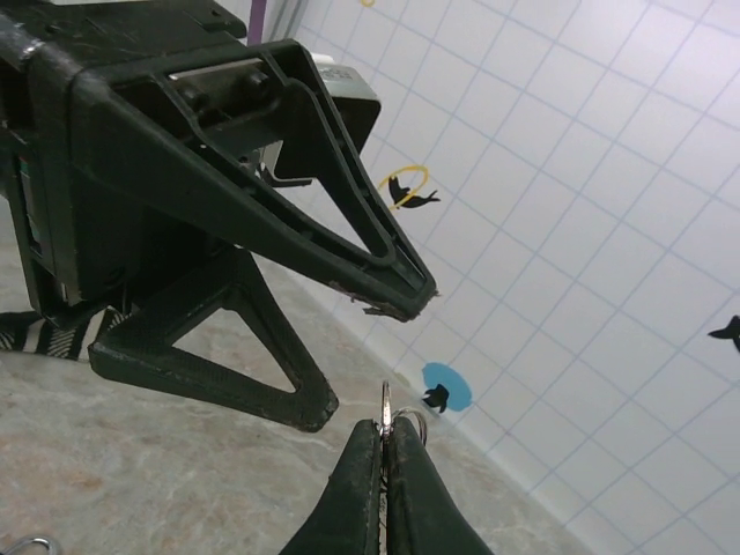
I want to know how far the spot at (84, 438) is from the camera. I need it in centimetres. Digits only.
39.6
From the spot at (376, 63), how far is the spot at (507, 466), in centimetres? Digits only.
65.0
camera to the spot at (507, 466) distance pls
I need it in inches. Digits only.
26.5
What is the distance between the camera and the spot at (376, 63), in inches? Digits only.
27.8
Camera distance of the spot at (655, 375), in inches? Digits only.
22.1
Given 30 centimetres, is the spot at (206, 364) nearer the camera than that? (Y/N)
Y
